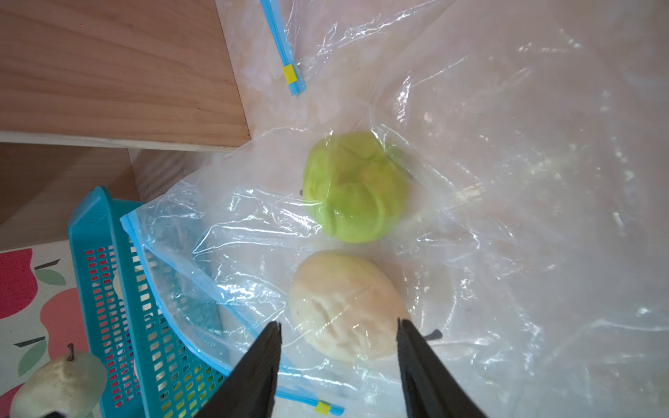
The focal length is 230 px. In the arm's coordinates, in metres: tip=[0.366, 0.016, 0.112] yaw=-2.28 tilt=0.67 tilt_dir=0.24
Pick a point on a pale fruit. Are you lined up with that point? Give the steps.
Pale fruit: at (347, 307)
Spot straight below the gripper: (409, 262)
Gap right in the picture ≈ -0.021 m
Gap up in the picture ≈ -0.014 m
Picture right, in the arm's axes = (cos(yaw), sin(yaw)) = (cos(-2.28), sin(-2.28)) = (-0.651, -0.759)
Picture up, in the arm's axes = (-sin(yaw), cos(yaw)) = (0.759, -0.651)
Move = gap right × picture right + gap up × picture up = -0.021 × (-0.651, -0.759) + (-0.014) × (0.759, -0.651) = (0.003, 0.025) m
New position = tip + move = (0.366, 0.016) + (0.003, 0.025) = (0.369, 0.041) m
Distance to move = √(0.003² + 0.025²) = 0.025 m
Lined up (within 0.02 m)? 0.025 ≥ 0.02, so no
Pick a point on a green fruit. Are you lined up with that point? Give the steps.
Green fruit: at (356, 185)
Spot straight below the gripper: (409, 262)
Gap right in the picture ≈ -0.014 m
Gap up in the picture ≈ 0.056 m
Picture right, in the arm's axes = (cos(yaw), sin(yaw)) = (cos(-2.28), sin(-2.28)) = (-0.651, -0.759)
Picture up, in the arm's axes = (-sin(yaw), cos(yaw)) = (0.759, -0.651)
Move = gap right × picture right + gap up × picture up = -0.014 × (-0.651, -0.759) + 0.056 × (0.759, -0.651) = (0.052, -0.026) m
New position = tip + move = (0.366, 0.016) + (0.052, -0.026) = (0.418, -0.010) m
Distance to move = √(0.052² + (-0.026)²) = 0.058 m
Lined up (within 0.02 m)? 0.058 ≥ 0.02, so no
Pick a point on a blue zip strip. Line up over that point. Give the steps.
Blue zip strip: at (277, 28)
Spot straight below the gripper: (409, 262)
Gap right in the picture ≈ -0.112 m
Gap up in the picture ≈ 0.179 m
Picture right, in the arm's axes = (cos(yaw), sin(yaw)) = (cos(-2.28), sin(-2.28)) = (-0.651, -0.759)
Picture up, in the arm's axes = (-sin(yaw), cos(yaw)) = (0.759, -0.651)
Move = gap right × picture right + gap up × picture up = -0.112 × (-0.651, -0.759) + 0.179 × (0.759, -0.651) = (0.209, -0.032) m
New position = tip + move = (0.366, 0.016) + (0.209, -0.032) = (0.575, -0.016) m
Distance to move = √(0.209² + (-0.032)²) = 0.211 m
Lined up before moving (within 0.02 m)? 0.211 ≥ 0.02, so no
